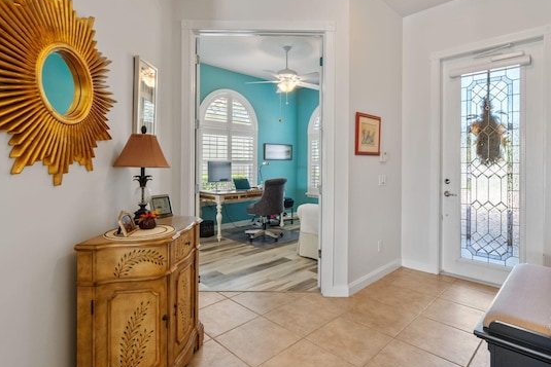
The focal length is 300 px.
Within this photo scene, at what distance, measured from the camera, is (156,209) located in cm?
219

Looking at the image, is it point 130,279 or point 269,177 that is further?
point 269,177

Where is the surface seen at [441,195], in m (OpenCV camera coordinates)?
(1.91, 0.14, 3.39)

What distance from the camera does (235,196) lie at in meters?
5.37

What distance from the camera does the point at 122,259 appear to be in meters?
1.50

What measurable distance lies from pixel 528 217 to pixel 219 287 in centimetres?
314

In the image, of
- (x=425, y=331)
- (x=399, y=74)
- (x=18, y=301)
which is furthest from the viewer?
(x=399, y=74)

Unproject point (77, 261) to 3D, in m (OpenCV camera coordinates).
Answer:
(-0.92, 0.37, 1.46)

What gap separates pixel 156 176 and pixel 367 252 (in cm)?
220

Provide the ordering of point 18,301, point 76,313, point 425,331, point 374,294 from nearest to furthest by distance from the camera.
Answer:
1. point 18,301
2. point 76,313
3. point 425,331
4. point 374,294

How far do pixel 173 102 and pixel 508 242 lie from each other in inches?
140

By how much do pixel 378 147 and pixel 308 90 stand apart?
4.39 meters

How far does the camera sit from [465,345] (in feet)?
6.70

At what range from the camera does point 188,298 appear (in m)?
1.95

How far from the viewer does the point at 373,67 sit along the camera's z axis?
3177 millimetres

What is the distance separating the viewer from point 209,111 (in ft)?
19.0

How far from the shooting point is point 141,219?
1.76 meters

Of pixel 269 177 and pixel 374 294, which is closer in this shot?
pixel 374 294

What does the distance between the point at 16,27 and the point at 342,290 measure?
9.38 ft

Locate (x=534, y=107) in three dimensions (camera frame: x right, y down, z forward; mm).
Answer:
(2468, -727, 2766)

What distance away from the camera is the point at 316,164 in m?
7.23

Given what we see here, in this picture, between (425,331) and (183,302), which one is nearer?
(183,302)

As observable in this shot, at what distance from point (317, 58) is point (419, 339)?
4594 mm
